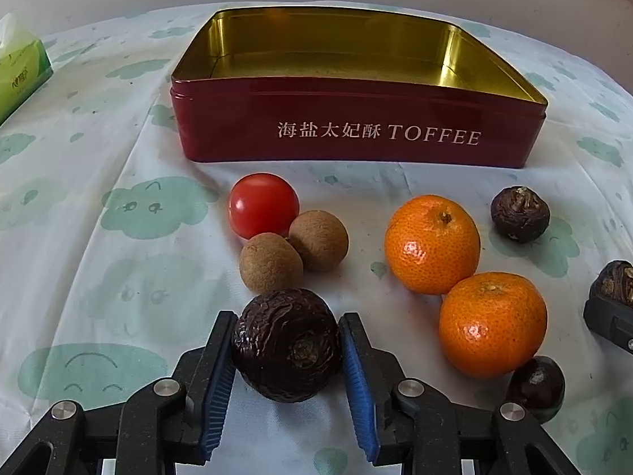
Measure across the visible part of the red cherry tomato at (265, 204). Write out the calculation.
True size ≈ 3.0 cm
Edge pixels: (228, 208), (298, 201)
Size in the image = √((298 - 228)² + (208 - 201)²) = 70 px
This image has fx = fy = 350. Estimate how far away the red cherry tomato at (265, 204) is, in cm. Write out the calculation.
Distance from the camera = focal length · true size / size in the image = 350 · 3.0 / 70 = 15.0 cm
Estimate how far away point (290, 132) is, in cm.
18.3
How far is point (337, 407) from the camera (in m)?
0.110
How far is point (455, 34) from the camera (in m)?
0.275
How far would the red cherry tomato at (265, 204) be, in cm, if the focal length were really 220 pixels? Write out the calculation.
Distance from the camera = focal length · true size / size in the image = 220 · 3.0 / 70 = 9.4 cm
